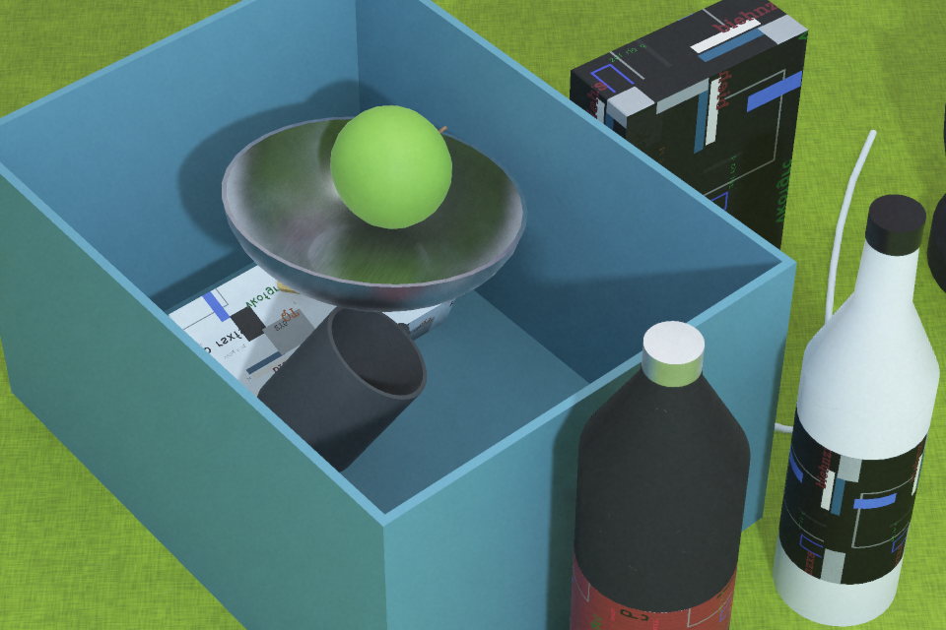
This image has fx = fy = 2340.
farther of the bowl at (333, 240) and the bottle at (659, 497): bowl
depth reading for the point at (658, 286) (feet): 4.7
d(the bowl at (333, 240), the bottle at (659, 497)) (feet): 1.2
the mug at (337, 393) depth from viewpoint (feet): 4.5
